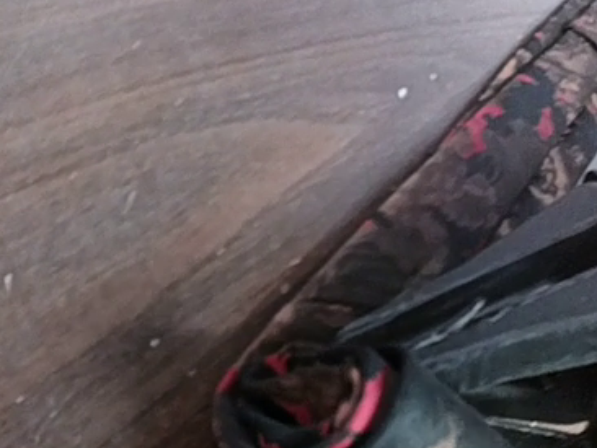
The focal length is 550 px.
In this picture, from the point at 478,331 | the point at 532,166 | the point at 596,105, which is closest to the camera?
the point at 478,331

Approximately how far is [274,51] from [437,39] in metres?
0.080

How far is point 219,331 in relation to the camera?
122 millimetres

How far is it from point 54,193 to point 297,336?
0.063 m

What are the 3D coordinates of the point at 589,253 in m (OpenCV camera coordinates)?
(0.067, 0.006, 0.114)

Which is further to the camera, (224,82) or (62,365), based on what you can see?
(224,82)

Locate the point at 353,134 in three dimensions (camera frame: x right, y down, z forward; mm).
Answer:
(16, -27, 163)

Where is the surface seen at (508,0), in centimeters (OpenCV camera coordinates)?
(10.5, -11.5, 25.0)

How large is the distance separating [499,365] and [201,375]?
63 mm

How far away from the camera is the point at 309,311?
128 millimetres

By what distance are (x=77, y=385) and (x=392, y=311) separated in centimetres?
6.8

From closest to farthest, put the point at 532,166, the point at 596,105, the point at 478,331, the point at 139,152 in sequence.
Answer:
the point at 478,331
the point at 139,152
the point at 532,166
the point at 596,105

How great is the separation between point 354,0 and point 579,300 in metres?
0.136

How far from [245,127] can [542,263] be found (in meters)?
0.082

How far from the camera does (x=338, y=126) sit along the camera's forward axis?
16.0 centimetres

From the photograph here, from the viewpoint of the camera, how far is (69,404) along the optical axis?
0.328 feet

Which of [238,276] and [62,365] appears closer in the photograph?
[62,365]

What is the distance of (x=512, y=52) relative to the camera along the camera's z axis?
0.766 feet

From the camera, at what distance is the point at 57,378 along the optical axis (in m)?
0.100

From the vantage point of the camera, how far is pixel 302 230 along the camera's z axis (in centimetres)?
14.2

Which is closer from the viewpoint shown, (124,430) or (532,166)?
(124,430)

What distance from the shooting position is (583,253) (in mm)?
114

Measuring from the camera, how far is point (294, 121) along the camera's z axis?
6.00 inches
